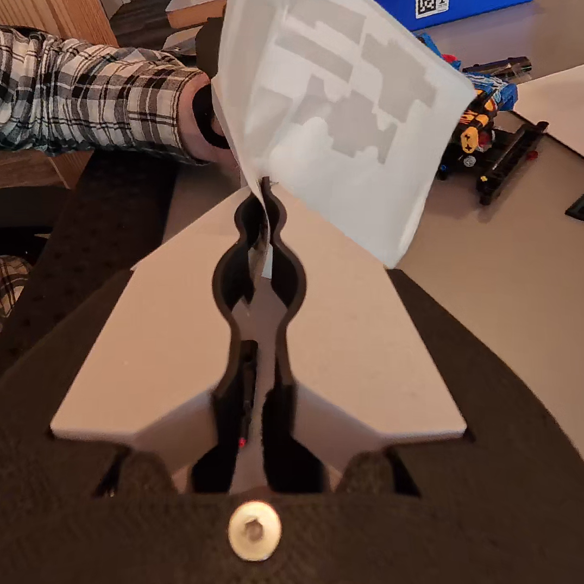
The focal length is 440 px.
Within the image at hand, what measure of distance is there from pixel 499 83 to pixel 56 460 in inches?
13.90

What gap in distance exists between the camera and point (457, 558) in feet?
0.18

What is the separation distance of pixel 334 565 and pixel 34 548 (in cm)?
3.3

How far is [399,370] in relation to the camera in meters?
0.08

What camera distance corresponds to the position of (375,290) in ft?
0.30

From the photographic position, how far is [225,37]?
4.17 inches

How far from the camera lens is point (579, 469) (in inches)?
2.64

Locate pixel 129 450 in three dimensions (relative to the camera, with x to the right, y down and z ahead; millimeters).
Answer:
(-23, 22, 65)

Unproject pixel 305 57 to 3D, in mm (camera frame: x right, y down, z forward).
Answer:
(4, -69, 120)

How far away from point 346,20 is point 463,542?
0.13 meters

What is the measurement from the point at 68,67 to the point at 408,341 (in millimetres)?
419

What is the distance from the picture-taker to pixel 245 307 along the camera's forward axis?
0.946ft

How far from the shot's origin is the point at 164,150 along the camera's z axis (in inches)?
14.63

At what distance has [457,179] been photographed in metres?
0.33

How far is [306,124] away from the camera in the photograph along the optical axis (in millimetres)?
129

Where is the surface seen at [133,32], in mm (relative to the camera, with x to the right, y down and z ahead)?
(-1400, -2304, 3487)
